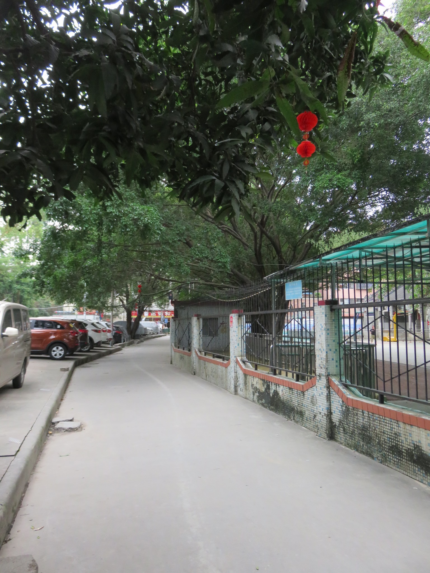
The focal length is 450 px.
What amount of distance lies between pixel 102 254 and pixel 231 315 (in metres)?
5.65

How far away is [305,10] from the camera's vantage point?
2.58 m

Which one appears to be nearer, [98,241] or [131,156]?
[131,156]

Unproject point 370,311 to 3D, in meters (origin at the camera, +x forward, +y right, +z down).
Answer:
(6.00, 2.08, 0.34)

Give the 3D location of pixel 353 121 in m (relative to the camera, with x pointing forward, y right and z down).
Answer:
(11.41, 3.52, -4.19)

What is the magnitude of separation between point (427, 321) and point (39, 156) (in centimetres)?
502

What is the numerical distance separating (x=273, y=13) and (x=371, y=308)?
4.27 m

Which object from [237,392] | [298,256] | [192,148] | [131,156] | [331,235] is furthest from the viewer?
[298,256]

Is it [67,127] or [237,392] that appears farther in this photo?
[237,392]

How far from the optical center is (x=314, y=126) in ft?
9.72

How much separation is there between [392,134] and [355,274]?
14.5 ft

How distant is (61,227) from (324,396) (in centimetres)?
972

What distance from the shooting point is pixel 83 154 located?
3.41 m

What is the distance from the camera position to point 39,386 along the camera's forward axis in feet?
35.8

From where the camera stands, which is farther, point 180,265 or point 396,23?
point 180,265

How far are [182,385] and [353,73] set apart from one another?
9461 mm

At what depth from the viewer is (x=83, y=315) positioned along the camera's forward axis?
194ft

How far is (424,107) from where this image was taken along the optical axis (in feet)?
34.6

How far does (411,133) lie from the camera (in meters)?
11.0

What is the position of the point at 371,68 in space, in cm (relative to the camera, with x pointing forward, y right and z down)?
(479, 168, -233)

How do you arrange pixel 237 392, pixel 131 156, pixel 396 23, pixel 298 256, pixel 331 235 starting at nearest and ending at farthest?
pixel 396 23, pixel 131 156, pixel 237 392, pixel 331 235, pixel 298 256

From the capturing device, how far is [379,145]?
11336 mm

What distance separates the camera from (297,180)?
13516mm
